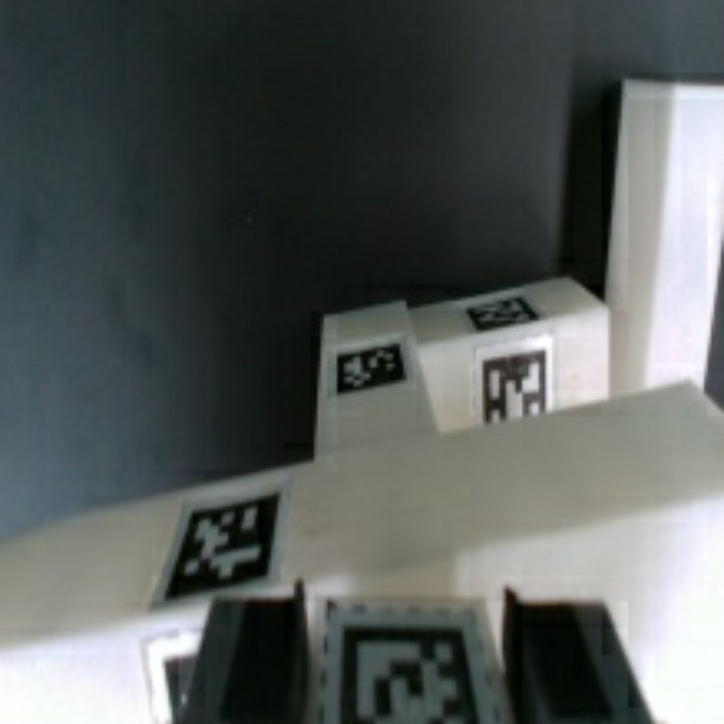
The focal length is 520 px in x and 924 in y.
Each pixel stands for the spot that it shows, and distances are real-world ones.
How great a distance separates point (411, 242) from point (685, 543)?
0.110 m

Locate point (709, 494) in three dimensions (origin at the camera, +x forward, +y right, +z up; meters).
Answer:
(0.097, 0.065, -0.014)

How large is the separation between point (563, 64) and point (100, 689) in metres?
0.170

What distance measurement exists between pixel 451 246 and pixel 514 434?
80mm

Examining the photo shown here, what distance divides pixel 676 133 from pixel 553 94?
0.131 ft

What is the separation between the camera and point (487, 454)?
114 mm

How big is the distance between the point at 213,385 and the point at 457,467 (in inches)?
4.47

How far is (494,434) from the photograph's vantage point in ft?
0.388

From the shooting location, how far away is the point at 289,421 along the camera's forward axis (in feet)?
0.655

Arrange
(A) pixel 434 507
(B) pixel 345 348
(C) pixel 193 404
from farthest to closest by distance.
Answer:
(C) pixel 193 404 > (B) pixel 345 348 > (A) pixel 434 507

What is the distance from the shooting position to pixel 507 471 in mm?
110

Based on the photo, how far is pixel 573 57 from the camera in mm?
179

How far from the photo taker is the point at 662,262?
0.162m

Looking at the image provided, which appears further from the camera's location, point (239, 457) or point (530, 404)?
point (239, 457)

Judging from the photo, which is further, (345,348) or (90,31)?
(90,31)

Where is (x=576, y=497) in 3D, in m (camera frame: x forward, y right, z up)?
(0.101, 0.042, -0.015)

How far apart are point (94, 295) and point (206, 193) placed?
4.6 cm

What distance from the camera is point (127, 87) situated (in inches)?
6.99

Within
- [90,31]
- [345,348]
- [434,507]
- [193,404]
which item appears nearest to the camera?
[434,507]

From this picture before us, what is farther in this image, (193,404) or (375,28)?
(193,404)

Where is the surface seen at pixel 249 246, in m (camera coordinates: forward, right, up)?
(0.188, -0.040, 0.023)

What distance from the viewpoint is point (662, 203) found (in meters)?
0.160

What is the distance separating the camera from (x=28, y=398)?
195 mm
